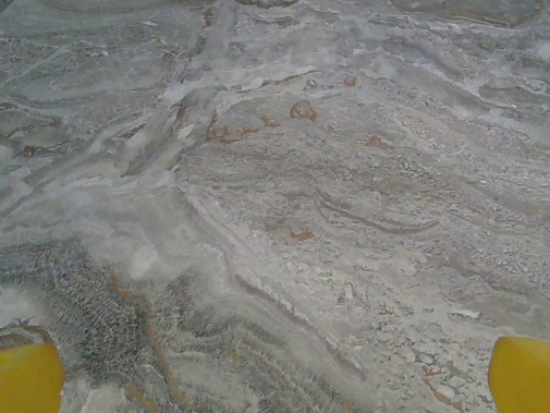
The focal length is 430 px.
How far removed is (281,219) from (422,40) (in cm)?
14.8

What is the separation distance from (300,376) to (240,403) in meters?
0.022

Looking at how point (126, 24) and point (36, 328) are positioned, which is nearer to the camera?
point (36, 328)

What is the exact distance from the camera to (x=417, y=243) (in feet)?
0.563

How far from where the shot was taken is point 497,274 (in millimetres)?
161

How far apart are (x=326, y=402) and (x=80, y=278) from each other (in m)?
0.109

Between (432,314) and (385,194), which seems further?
(385,194)

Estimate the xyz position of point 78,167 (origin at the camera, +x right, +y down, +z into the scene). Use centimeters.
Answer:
(-9.9, -2.0, 21.2)

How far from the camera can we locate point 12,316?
0.545 ft

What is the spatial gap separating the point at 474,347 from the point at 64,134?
8.54 inches

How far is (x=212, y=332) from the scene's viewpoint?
0.156 meters

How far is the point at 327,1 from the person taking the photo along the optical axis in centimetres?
28.4

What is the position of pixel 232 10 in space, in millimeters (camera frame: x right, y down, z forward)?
(-29, -133, 287)

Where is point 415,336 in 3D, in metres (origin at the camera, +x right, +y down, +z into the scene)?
(0.049, 0.045, 0.150)

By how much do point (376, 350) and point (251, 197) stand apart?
0.083 meters

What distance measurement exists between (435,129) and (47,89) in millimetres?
222

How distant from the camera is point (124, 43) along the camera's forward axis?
0.275m

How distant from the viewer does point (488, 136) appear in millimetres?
202

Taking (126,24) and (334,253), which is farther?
(126,24)

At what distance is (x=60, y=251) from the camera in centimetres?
18.3

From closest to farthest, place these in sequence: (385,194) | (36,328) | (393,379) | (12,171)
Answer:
(393,379) → (36,328) → (385,194) → (12,171)

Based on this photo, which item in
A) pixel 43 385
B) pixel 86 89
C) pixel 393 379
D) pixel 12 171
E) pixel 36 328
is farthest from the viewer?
pixel 86 89

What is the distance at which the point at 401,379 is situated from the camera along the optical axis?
0.465 ft
